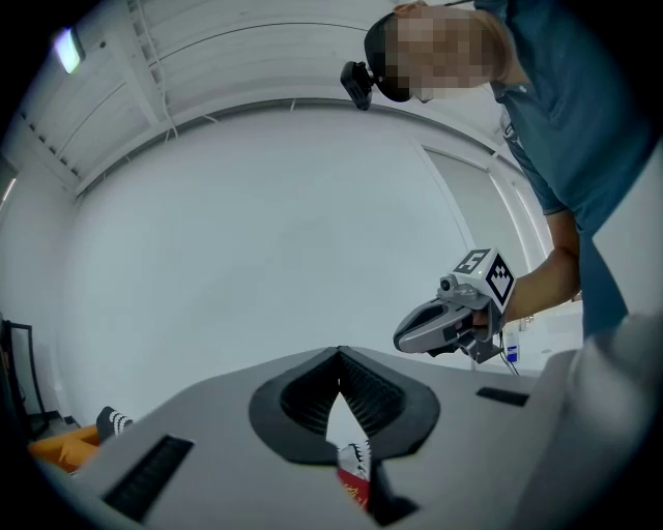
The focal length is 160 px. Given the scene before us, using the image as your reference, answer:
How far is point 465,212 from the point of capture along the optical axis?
931mm

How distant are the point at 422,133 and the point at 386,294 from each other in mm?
1549

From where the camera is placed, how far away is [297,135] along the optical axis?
74.7 cm

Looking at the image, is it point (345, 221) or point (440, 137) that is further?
point (440, 137)

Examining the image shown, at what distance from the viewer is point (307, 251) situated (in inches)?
21.56

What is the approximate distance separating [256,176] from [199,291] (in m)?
0.56

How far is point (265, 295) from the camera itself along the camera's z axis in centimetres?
49.8

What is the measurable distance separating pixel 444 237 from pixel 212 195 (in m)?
1.10

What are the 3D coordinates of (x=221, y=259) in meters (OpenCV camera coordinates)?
(-0.423, -0.022, 0.521)

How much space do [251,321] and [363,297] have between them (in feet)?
1.26

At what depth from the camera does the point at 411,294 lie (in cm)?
53.0

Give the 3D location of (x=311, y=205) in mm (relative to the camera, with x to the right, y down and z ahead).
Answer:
(-86, -241, 604)

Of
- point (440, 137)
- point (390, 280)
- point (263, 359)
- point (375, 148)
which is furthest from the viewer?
point (440, 137)

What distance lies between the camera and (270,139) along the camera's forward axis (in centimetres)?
72.2

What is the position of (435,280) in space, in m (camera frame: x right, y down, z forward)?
(0.409, 0.060, 0.555)

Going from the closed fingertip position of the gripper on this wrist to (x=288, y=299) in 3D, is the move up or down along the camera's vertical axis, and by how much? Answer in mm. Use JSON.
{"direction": "down", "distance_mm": 61}

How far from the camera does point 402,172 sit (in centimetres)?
73.1

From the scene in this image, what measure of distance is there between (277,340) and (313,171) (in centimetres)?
71.6

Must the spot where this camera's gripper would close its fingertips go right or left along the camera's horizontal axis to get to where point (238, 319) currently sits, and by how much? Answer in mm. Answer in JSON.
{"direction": "left", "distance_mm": 327}

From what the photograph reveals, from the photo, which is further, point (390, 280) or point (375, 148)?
point (375, 148)

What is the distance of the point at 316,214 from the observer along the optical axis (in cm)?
59.3

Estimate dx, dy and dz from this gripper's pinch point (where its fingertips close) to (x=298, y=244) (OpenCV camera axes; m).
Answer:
(-0.130, -0.126, 0.442)

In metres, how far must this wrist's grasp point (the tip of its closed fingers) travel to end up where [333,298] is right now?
0.40

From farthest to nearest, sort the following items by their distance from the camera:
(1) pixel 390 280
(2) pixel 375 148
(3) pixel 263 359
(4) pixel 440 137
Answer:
(4) pixel 440 137, (2) pixel 375 148, (1) pixel 390 280, (3) pixel 263 359

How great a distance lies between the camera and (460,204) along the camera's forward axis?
3.116 feet

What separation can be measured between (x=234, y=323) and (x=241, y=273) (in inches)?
6.91

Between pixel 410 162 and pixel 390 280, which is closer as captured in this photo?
pixel 390 280
